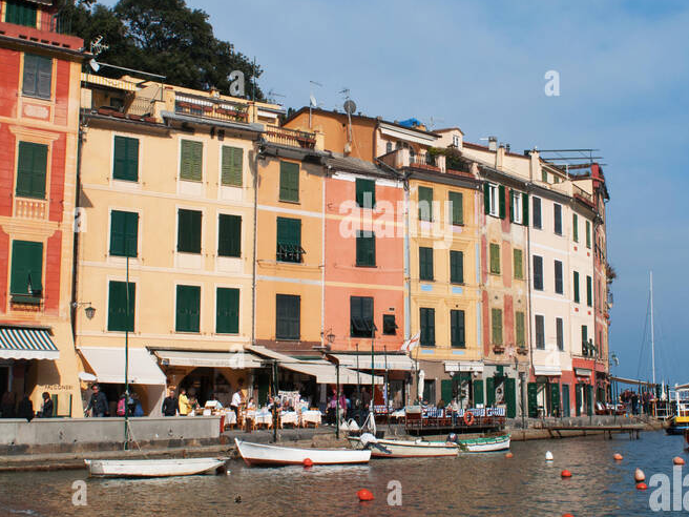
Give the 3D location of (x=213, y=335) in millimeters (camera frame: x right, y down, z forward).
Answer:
(-5366, 3191, 37767)

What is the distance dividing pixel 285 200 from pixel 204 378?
8.62 m

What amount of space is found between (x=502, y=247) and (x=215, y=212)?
17845 millimetres

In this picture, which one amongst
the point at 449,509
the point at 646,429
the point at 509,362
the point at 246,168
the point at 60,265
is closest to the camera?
the point at 449,509

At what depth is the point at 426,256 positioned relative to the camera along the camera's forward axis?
45.3m

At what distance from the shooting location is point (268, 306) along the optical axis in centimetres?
3948

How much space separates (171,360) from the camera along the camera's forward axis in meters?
35.7

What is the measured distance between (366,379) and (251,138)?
1175 cm

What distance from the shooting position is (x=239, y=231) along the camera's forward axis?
128 feet

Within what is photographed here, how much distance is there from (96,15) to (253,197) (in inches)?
979

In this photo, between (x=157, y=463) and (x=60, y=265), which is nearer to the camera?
(x=157, y=463)

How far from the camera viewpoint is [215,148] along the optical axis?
1526 inches

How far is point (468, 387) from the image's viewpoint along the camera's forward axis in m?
46.1

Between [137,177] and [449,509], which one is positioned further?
[137,177]

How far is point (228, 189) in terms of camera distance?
3898cm

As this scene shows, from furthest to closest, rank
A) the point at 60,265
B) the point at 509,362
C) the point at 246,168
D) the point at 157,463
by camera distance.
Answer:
the point at 509,362 → the point at 246,168 → the point at 60,265 → the point at 157,463

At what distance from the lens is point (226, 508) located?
73.2 feet

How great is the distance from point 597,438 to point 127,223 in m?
28.9

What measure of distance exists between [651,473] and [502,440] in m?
7.89

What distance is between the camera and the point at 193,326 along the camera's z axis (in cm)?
3728

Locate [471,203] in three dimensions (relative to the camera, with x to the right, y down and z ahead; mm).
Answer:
(6660, -2891, 47333)

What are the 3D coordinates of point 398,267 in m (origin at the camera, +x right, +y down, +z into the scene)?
(2.64, 0.44, 43.83)
